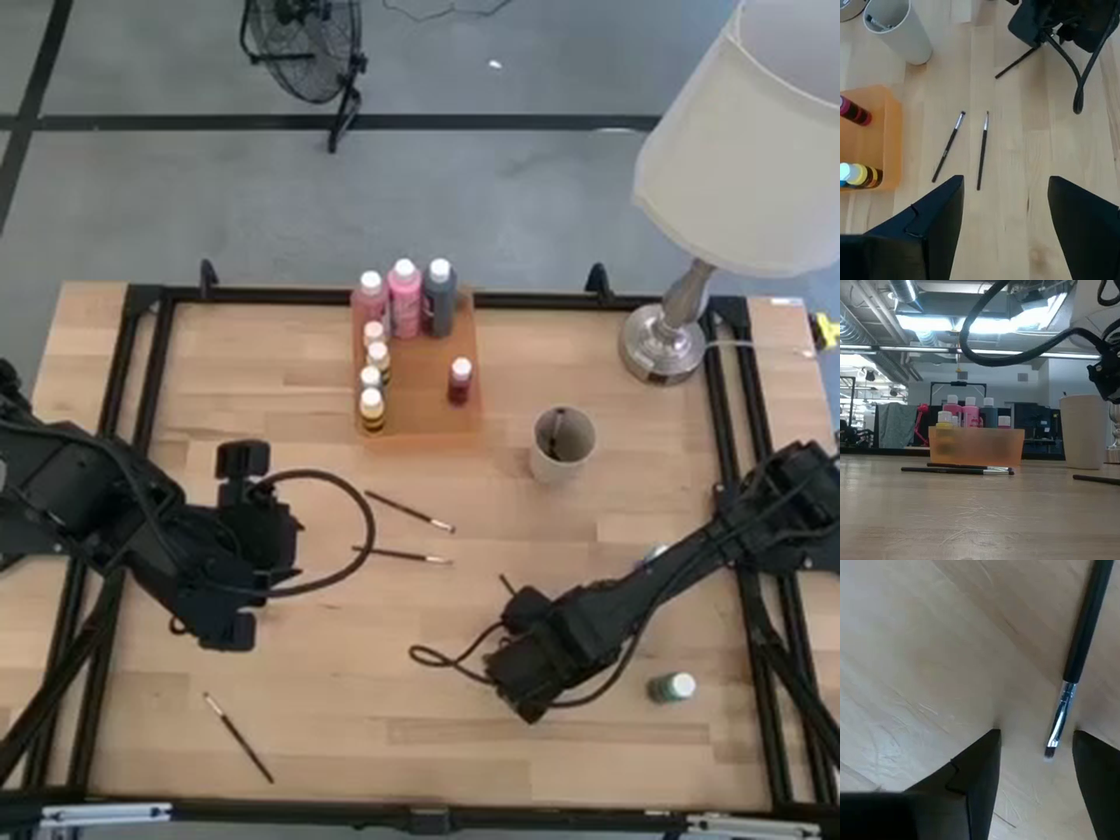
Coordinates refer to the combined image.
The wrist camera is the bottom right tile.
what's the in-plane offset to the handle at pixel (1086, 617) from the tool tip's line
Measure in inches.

right: 0.5 inches, up: 2.0 inches

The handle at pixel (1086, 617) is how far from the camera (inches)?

3.3 inches

